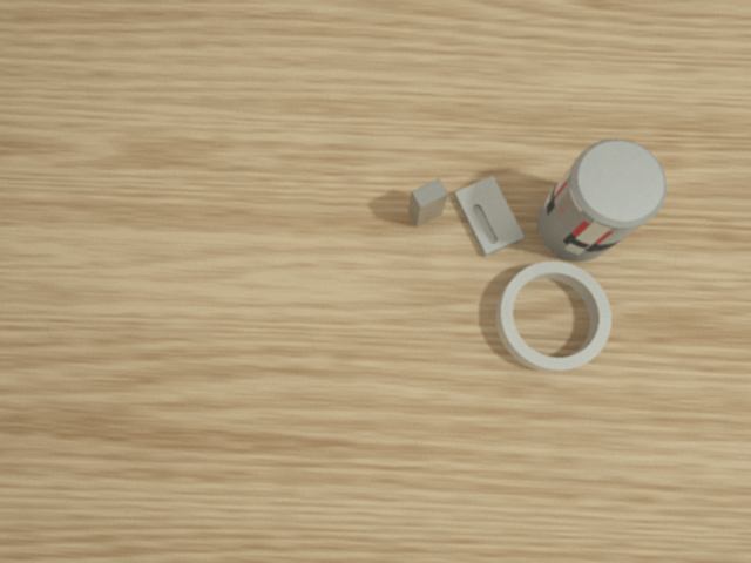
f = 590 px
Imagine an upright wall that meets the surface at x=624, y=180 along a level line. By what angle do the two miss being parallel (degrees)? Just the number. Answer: 90
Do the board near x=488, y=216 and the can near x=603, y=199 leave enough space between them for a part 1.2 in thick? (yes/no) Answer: No
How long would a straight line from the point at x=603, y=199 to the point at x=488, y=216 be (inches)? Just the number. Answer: 4.9
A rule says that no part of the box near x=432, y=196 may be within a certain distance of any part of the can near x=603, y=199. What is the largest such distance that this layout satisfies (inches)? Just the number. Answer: 3.5
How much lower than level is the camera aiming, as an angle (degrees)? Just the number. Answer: 77
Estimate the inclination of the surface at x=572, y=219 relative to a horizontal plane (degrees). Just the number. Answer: 90
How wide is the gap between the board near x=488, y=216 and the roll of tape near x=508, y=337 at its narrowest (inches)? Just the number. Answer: 1.1
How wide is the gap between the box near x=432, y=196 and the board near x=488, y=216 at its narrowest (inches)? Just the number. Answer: 0.7
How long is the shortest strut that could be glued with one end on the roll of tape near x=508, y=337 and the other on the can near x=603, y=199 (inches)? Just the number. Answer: 0.4
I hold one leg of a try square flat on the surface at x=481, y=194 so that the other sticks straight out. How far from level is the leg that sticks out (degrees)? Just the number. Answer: 90
